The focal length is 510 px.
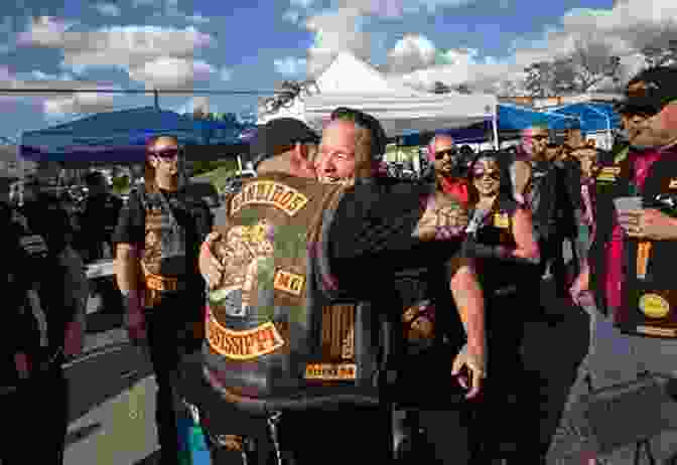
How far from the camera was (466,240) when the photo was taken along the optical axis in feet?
5.34

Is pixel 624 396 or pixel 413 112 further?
pixel 413 112

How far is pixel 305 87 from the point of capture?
821 cm

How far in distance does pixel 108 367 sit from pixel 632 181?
4.80 meters

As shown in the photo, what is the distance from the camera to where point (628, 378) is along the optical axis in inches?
85.5

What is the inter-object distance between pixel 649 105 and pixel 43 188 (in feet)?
23.8

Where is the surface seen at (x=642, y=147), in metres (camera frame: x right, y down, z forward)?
(1.29, -0.36, 2.16)

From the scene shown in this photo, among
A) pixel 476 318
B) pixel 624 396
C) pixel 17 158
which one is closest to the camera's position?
pixel 476 318

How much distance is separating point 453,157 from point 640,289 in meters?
2.40

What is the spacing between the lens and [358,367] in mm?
1381

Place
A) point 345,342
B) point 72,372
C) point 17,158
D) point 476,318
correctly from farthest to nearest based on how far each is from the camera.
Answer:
1. point 17,158
2. point 72,372
3. point 476,318
4. point 345,342

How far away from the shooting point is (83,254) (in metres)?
8.05

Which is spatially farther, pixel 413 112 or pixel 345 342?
pixel 413 112

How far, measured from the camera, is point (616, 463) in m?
2.61

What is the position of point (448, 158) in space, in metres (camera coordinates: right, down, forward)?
(0.93, -0.62, 4.30)

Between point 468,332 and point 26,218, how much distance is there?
181cm

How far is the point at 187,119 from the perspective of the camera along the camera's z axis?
7.73m

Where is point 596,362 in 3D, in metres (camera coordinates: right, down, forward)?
(1.40, 0.70, 2.75)

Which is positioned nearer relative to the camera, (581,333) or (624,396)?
(624,396)

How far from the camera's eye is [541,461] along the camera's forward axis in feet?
9.55

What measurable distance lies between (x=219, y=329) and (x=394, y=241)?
61 centimetres

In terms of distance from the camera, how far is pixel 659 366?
209 cm

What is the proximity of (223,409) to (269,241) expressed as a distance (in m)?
0.52
